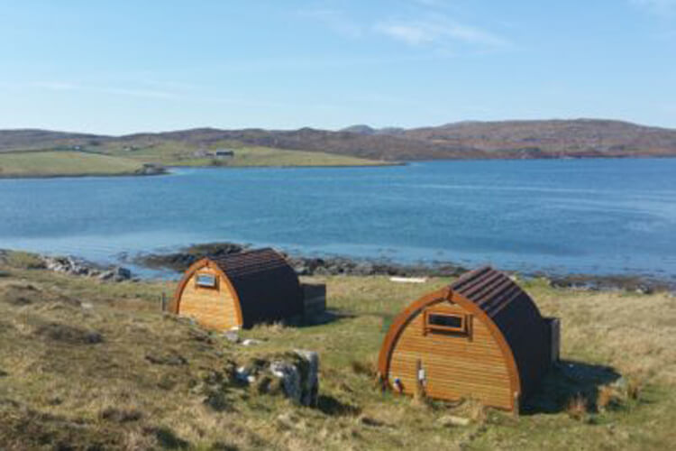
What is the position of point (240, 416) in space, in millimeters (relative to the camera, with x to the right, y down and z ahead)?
(-2354, 4589, 16500)

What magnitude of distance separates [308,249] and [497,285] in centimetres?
5328

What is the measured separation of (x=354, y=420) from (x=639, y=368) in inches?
505

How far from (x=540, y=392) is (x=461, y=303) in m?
4.50

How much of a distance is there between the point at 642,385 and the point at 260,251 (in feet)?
64.0

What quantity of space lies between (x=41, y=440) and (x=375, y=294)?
33144 millimetres

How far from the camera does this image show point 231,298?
31734mm

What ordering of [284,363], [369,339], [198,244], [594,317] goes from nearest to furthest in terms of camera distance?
[284,363] < [369,339] < [594,317] < [198,244]

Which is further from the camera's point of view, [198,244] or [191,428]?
[198,244]

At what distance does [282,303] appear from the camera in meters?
34.1

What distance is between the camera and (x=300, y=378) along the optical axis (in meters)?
20.0

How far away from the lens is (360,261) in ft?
226

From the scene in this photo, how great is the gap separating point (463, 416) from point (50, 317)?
46.7ft

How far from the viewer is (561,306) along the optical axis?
38438 millimetres

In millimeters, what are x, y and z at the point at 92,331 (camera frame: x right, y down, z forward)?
(-7939, 3423, 22156)

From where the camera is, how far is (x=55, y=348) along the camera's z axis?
19.2 meters

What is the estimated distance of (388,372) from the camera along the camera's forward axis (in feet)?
75.9

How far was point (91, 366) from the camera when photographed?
18.2m

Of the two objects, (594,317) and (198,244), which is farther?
(198,244)

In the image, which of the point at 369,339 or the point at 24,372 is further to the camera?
the point at 369,339

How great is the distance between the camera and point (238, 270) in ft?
107

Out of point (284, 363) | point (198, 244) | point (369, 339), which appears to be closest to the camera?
point (284, 363)

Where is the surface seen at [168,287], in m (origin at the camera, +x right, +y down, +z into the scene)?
(-12.06, 4.38, 48.66)
